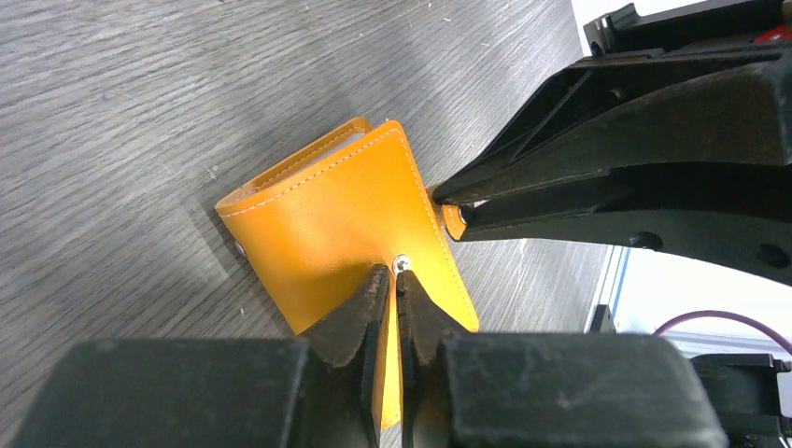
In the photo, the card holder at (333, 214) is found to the left of the gripper.
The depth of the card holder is 5.3 inches.
